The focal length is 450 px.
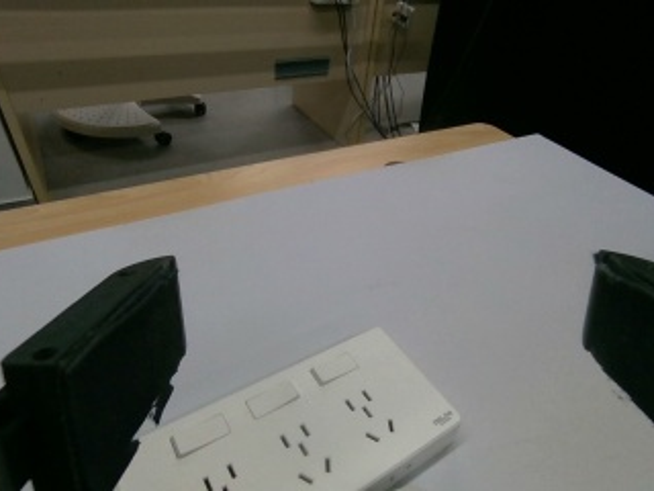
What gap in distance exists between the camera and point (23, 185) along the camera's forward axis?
1.340 metres

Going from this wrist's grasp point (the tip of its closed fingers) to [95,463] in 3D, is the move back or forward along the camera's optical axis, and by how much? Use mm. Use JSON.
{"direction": "back", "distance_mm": 50}

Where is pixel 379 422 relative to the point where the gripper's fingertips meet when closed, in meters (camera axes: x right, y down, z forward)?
(0.018, 0.096, 0.145)

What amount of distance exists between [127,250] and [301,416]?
23.1 centimetres

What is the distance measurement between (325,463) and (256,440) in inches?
1.57

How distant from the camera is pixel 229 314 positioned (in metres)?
0.347

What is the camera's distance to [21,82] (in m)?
1.223

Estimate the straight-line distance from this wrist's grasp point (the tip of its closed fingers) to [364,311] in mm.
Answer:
251

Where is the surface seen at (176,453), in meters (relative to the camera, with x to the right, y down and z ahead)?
(-0.079, 0.109, 0.235)

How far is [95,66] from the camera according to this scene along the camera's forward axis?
4.210 feet

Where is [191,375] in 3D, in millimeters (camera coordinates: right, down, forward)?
(-92, 88, 302)

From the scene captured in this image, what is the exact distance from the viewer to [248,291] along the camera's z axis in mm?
367

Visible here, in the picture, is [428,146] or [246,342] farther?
[428,146]

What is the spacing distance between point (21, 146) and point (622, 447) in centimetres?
152.1

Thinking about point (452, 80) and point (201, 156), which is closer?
point (452, 80)

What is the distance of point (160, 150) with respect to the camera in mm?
1796

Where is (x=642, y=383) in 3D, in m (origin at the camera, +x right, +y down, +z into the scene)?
(0.056, 0.025, 0.077)

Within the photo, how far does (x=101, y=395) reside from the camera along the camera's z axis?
0.213 ft

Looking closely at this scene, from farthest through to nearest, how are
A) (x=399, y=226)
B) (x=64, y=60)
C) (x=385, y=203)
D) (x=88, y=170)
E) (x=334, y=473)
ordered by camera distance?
(x=88, y=170) → (x=64, y=60) → (x=385, y=203) → (x=399, y=226) → (x=334, y=473)

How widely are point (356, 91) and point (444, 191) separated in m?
1.322

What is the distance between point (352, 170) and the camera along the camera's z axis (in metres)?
0.581

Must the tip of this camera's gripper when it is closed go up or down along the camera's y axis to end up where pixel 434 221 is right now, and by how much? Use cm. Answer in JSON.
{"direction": "up", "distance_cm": 3.2}

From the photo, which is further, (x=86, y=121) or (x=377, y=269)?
(x=86, y=121)

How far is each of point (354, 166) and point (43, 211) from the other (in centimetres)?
35.7

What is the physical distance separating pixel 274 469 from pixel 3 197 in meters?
1.466

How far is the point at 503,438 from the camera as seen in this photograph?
0.282 m

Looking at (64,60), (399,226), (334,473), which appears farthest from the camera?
(64,60)
